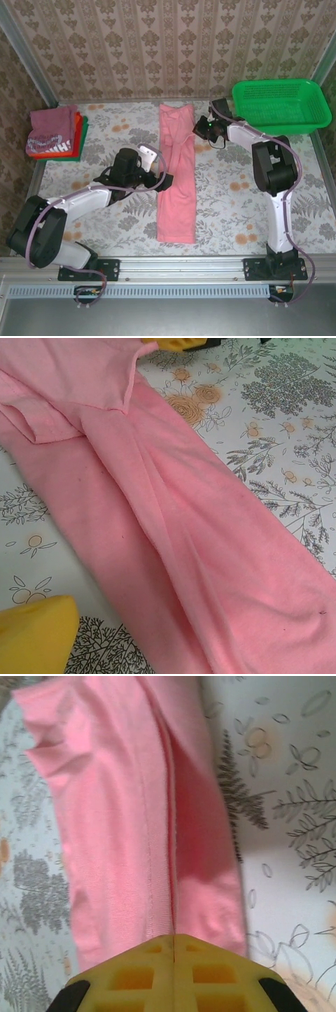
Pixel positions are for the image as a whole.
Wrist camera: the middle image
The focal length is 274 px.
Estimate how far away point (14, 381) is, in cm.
23.5
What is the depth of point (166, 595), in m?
0.185
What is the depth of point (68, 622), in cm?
9.0
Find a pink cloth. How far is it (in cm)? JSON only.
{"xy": [191, 527], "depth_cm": 20.9}
